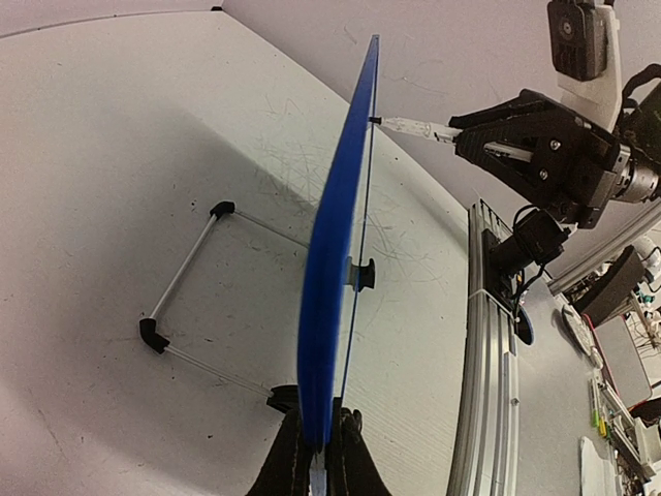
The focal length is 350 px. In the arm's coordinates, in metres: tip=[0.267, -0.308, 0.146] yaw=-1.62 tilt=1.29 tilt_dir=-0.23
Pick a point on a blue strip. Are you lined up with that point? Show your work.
Blue strip: pixel (332, 231)
Going straight down, the gripper lands at: (198, 465)
Offset right in the picture ≈ -0.034 m (measured in the arm's xy plane; from this camera angle, the point appears right of the landing spot)
Offset up in the picture ≈ 0.009 m
Picture right, in the arm's axes = (cos(yaw), sin(yaw)) = (cos(-1.62), sin(-1.62)) = (-0.049, -0.999)
Picture up, in the arm's axes = (-sin(yaw), cos(yaw)) = (0.999, -0.049)
Move = offset right × picture right + offset up × picture up = -0.034 × (-0.049, -0.999) + 0.009 × (0.999, -0.049) = (0.011, 0.034) m
New position = tip + move = (0.267, -0.308) + (0.011, 0.034) = (0.278, -0.274) m
Distance to move = √(0.011² + 0.034²) = 0.036 m
Lined up (within 0.02 m)? 0.036 ≥ 0.02, so no
